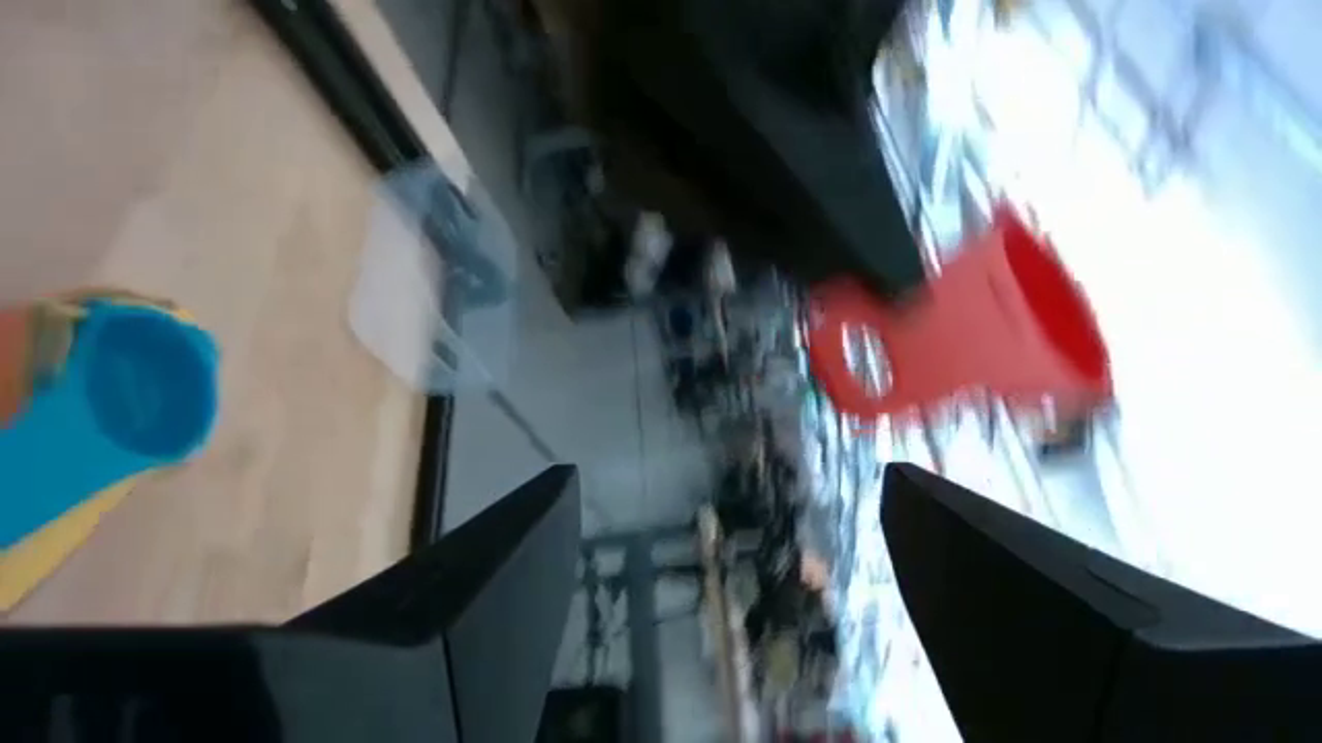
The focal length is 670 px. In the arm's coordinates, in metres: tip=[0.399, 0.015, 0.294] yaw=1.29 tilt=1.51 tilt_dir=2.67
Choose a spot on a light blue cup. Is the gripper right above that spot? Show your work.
Light blue cup: pixel (116, 420)
Going straight down, the gripper lands: left of the image
Error right in the image ≈ 0.011 m
Error up in the image ≈ 0.128 m
Image right, in the arm's axes = (cos(yaw), sin(yaw)) = (cos(1.29), sin(1.29)) = (0.277, 0.961)
Image up, in the arm's axes = (-sin(yaw), cos(yaw)) = (-0.961, 0.277)
Move = error right * image right + error up * image up = 0.011 * (0.277, 0.961) + 0.128 * (-0.961, 0.277) = (-0.120, 0.046) m
New position = tip + move = (0.399, 0.015) + (-0.120, 0.046) = (0.279, 0.061) m
Distance to move = sqrt((-0.120)^2 + 0.046^2) = 0.129 m
Lined up (within 0.02 m)? 0.129 >= 0.02, so no
